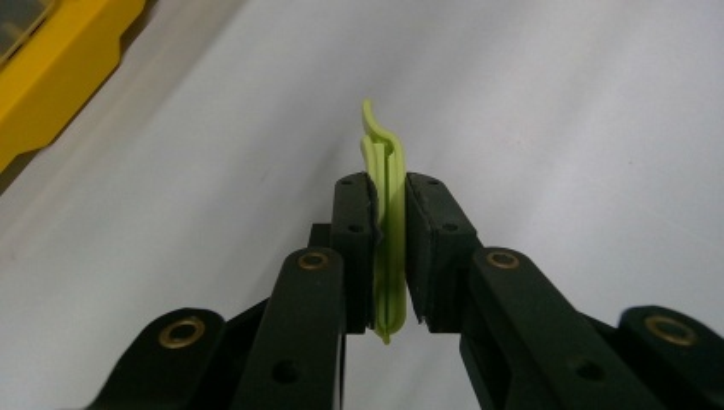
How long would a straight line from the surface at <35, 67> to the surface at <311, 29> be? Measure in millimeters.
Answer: 110
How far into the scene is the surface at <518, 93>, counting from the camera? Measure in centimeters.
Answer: 15.3
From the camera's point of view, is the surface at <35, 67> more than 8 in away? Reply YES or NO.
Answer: NO.
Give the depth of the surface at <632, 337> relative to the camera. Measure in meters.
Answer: 0.058
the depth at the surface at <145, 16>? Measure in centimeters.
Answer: 17.3
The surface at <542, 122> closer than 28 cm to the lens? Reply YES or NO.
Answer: YES.
